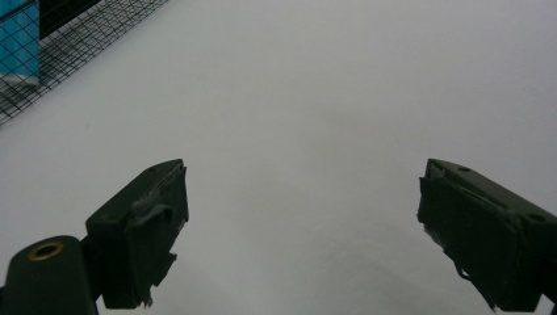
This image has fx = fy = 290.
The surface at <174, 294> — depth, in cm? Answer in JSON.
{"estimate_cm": 16.7}
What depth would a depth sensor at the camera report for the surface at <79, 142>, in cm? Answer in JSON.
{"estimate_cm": 26.7}
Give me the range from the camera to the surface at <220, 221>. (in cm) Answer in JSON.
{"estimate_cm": 18.6}
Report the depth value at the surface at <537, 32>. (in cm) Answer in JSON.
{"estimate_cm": 21.7}
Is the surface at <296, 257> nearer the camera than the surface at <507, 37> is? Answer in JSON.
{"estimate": true}
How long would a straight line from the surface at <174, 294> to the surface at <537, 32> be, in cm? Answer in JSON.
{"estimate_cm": 31.7}
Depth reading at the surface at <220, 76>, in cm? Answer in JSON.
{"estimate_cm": 27.5}
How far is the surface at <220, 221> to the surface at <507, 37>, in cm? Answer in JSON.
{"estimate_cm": 25.7}
